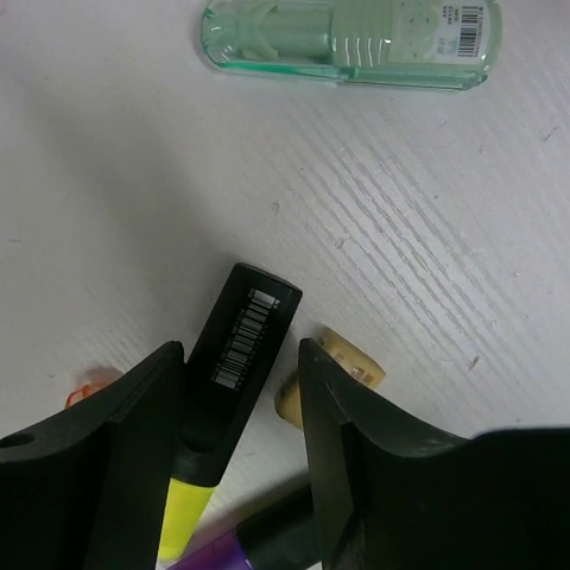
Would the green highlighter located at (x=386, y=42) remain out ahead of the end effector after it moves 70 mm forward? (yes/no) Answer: no
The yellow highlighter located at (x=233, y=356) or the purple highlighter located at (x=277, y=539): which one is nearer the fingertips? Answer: the yellow highlighter
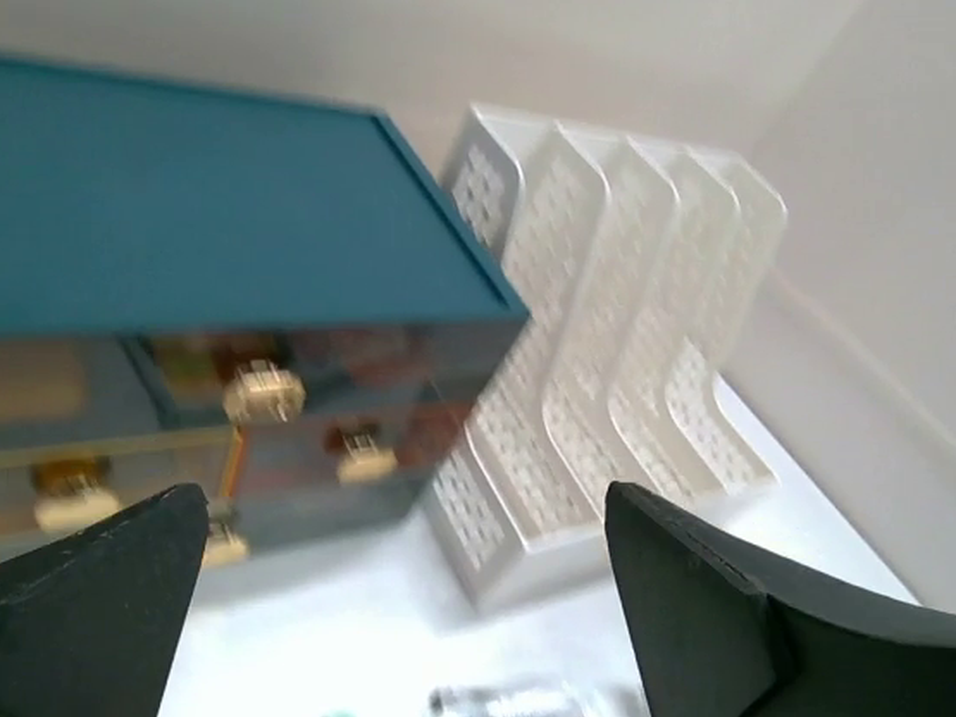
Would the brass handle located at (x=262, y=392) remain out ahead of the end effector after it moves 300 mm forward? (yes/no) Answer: no
